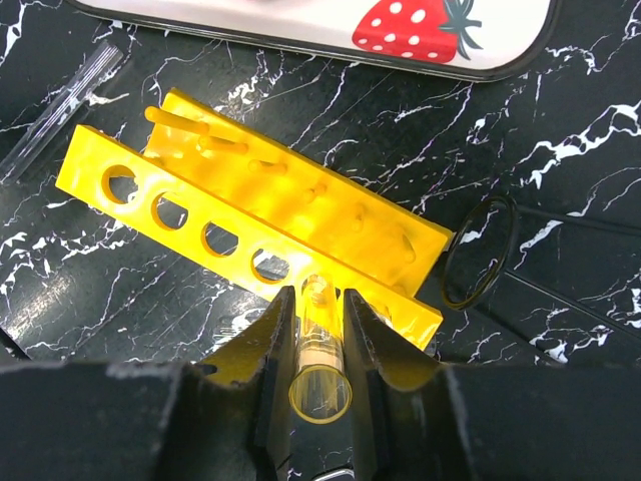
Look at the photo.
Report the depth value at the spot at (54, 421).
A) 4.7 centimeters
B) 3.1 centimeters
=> B) 3.1 centimeters
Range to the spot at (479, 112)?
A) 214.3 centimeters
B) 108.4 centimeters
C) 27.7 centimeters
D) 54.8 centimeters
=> C) 27.7 centimeters
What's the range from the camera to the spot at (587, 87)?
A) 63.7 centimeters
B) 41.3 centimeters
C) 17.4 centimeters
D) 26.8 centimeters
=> D) 26.8 centimeters
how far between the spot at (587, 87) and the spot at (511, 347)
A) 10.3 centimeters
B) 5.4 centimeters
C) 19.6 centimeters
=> C) 19.6 centimeters
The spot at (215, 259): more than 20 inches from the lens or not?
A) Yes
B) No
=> B) No
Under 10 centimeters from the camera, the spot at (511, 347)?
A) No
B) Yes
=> A) No
